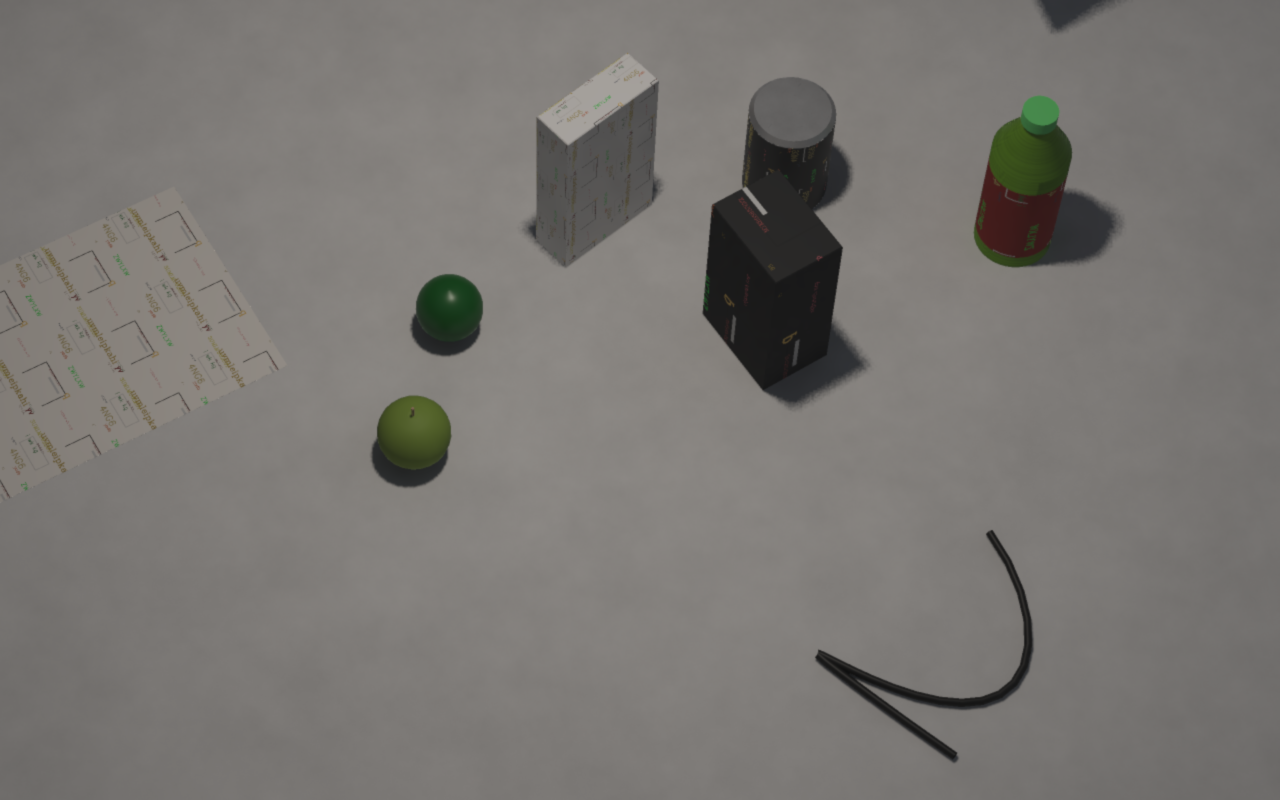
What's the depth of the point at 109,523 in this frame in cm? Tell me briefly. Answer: Somewhere near 260 cm.
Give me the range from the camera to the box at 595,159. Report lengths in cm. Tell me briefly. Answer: About 264 cm from the camera.
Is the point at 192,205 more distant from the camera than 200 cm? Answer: Yes
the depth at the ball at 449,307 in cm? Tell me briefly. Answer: 265 cm or so.
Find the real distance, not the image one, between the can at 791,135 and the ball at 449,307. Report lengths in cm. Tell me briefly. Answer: It comes to 32 cm.
